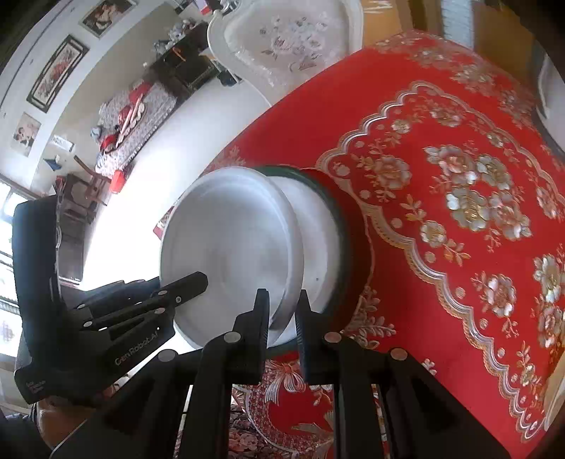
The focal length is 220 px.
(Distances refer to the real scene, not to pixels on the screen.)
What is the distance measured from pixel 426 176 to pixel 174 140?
2.508 m

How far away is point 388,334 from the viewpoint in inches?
7.03

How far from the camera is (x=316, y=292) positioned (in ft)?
0.495

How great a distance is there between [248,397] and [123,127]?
3420 mm

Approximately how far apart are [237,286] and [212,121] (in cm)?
211.7

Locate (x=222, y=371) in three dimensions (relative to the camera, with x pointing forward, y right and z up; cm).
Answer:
(6.2, -1.9, -4.4)

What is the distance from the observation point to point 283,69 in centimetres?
55.0

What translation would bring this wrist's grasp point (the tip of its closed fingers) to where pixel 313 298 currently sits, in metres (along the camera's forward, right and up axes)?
(0.021, 0.023, -0.005)

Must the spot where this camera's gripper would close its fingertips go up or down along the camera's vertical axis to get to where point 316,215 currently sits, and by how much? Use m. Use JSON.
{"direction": "up", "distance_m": 0.055}

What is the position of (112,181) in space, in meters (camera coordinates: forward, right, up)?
(2.318, -2.352, 0.819)

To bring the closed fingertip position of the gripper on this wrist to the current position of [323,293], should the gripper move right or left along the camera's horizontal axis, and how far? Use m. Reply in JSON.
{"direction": "right", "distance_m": 0.030}

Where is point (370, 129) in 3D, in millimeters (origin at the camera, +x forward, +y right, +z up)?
(252, 123, 151)

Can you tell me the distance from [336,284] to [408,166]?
6.94 inches

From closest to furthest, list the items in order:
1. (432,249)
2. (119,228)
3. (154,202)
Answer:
(432,249) < (154,202) < (119,228)

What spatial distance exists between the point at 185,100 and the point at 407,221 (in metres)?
3.279

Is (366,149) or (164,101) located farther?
(164,101)

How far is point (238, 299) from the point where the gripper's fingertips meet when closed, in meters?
0.055

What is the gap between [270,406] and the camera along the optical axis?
199 millimetres

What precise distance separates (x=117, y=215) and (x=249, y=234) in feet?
9.536

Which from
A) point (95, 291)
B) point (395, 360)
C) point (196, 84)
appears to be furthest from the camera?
point (196, 84)

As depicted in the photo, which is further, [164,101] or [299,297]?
[164,101]

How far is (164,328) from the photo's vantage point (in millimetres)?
103

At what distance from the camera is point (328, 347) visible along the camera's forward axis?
74 mm

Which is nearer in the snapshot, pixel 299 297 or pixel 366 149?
pixel 299 297

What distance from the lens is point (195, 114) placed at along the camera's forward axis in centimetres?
205.2

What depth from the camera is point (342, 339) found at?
76 millimetres

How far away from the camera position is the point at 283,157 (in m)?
0.296
